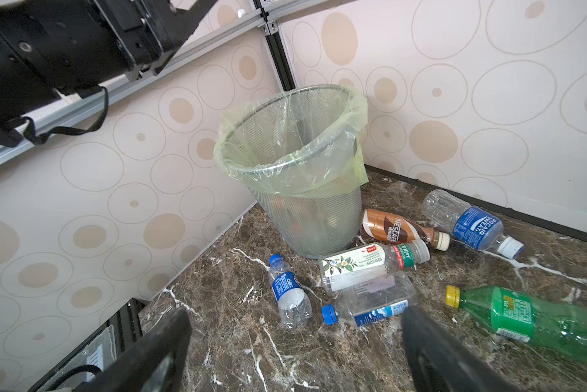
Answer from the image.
1. If fog creeps into the image from the bottom edge, which of the green bottle at pixel x=542, y=316 or the brown bottle at pixel x=386, y=226 is swallowed first? Answer in JSON.
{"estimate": "the green bottle"}
2. When painting this scene from back to front, would the green bottle at pixel x=542, y=316 be painted before the brown bottle at pixel x=386, y=226? Answer in JSON.
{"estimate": "no"}
3. Which one, the brown bottle at pixel x=386, y=226 or the green bottle at pixel x=542, y=316, is not the rightmost of the two? Answer in JSON.
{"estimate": "the brown bottle"}
4. Moving straight from the camera at a steady speed, which of the brown bottle at pixel x=386, y=226 or the green bottle at pixel x=542, y=316 would be reached later? Answer in JSON.
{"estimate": "the brown bottle"}
5. If the green bottle at pixel x=542, y=316 is nudged a bit to the left in the camera view, does the horizontal gap between it and the brown bottle at pixel x=386, y=226 shrink? Answer in JSON.
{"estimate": "yes"}
